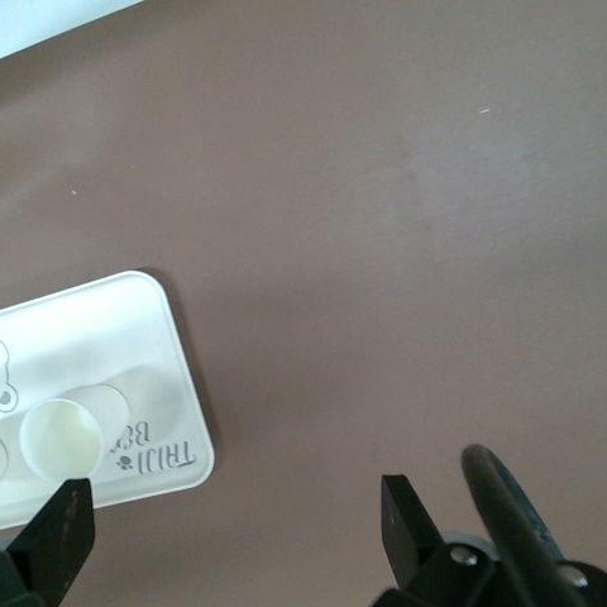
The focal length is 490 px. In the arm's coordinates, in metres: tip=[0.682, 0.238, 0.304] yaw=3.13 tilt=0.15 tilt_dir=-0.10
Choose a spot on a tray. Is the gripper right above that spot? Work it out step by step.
Tray: pixel (87, 330)
Where the gripper would land: (303, 335)
Error right in the picture ~ -0.215 m
Error up in the picture ~ 0.003 m
Picture right, in the arm's axes = (cos(yaw), sin(yaw)) = (cos(3.13), sin(3.13)) = (-1.000, 0.012)
Picture up, in the arm's axes = (-sin(yaw), cos(yaw)) = (-0.012, -1.000)
Move = error right * picture right + error up * picture up = -0.215 * (-1.000, 0.012) + 0.003 * (-0.012, -1.000) = (0.215, -0.006) m
Target = tip + move = (0.682, 0.238) + (0.215, -0.006) = (0.897, 0.232) m
Length of the move = sqrt(0.215**2 + (-0.006)**2) = 0.215 m
Lined up (within 0.02 m)? 0.215 >= 0.02, so no
